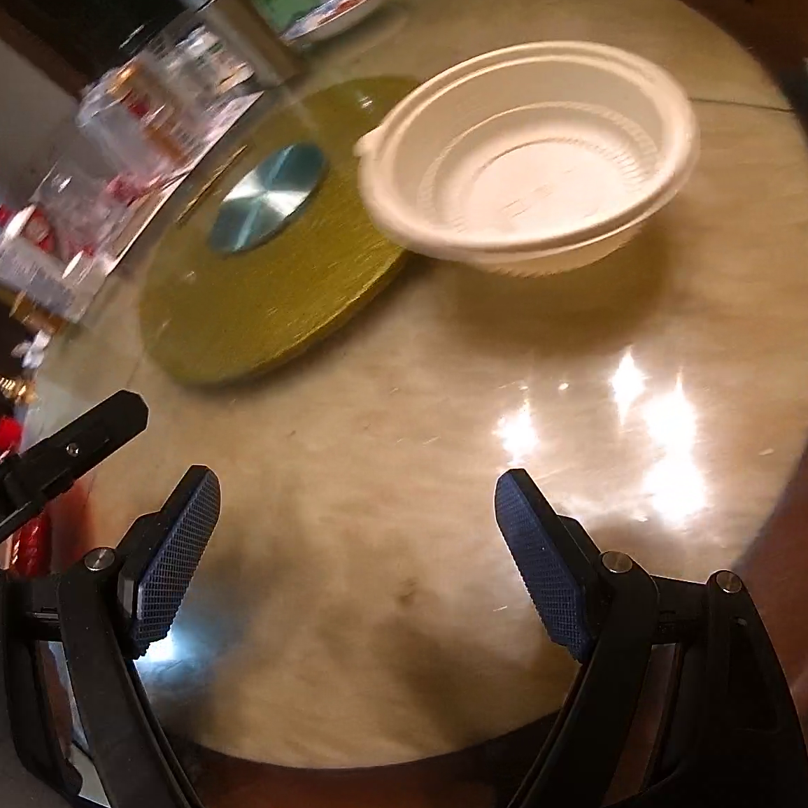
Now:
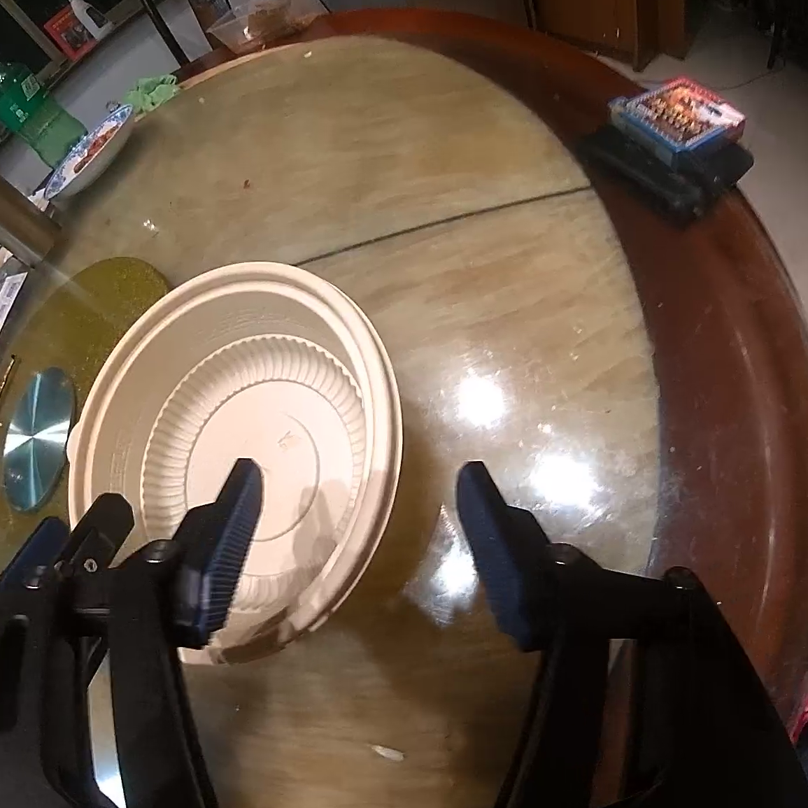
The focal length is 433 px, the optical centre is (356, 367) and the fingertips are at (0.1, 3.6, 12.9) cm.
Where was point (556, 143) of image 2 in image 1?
[768, 78]
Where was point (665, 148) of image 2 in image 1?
out of view
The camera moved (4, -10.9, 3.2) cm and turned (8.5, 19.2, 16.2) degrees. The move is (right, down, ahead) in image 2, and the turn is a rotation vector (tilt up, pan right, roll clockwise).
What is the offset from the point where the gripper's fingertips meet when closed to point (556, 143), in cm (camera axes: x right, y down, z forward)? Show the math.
Same point in image 1: (768, 78)
Lens distortion: too large to triangulate
Depth ≈ 23.1 cm
Right of the camera ≈ 12.9 cm
Down from the camera ≈ -14.5 cm
Offset = (right, down, depth) - fingertips = (12.9, -14.5, 23.1) - (0.1, 3.6, 12.9) = (12.8, -18.1, 10.2) cm
Between the fingers? no
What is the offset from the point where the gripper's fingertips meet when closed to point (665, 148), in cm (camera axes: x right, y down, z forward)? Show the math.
Same point in image 1: out of view, so can't triangulate
Depth ≈ 17.2 cm
Right of the camera ≈ 17.3 cm
Down from the camera ≈ -12.2 cm
Offset = (right, down, depth) - fingertips = (17.3, -12.2, 17.2) - (0.1, 3.6, 12.9) = (17.2, -15.8, 4.3) cm
Between the fingers? no
